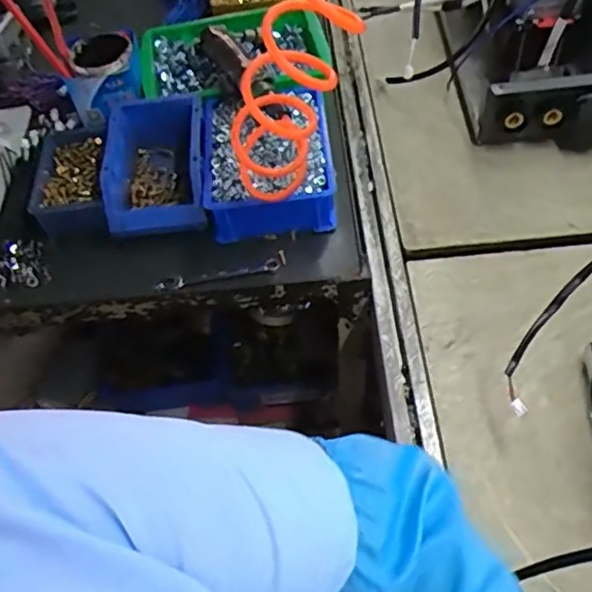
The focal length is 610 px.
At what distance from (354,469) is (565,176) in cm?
56.6

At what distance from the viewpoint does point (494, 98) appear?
743 mm

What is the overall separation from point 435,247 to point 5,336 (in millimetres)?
526

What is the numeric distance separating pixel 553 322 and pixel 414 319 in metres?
0.140

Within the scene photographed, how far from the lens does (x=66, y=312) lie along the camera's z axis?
2.259ft

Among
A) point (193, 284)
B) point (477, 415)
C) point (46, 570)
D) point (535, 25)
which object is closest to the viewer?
point (46, 570)

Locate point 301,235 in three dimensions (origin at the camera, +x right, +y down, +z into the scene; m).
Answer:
(0.007, -0.071, 0.725)

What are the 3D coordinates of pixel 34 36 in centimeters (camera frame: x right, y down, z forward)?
(-34.6, -34.3, 81.0)

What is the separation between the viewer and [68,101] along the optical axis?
0.866m

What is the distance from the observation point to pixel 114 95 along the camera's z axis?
79.0 cm

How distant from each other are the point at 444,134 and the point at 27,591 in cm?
76.9

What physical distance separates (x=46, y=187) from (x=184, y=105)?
7.85 inches

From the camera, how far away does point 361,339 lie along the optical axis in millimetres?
781

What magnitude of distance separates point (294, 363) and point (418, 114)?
1.389ft

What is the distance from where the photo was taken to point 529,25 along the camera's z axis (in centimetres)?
77.9

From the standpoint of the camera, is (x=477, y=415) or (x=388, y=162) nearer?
(x=477, y=415)

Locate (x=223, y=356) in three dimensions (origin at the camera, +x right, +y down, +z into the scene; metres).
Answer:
(-0.133, 0.110, 1.117)

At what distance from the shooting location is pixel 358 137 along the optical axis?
2.753 ft

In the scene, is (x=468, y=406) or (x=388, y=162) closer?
(x=468, y=406)

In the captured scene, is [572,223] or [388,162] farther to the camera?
[388,162]

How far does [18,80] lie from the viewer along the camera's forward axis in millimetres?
926

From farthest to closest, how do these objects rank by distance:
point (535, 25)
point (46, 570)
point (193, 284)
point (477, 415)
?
point (535, 25), point (193, 284), point (477, 415), point (46, 570)

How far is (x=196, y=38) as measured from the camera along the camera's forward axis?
870 mm
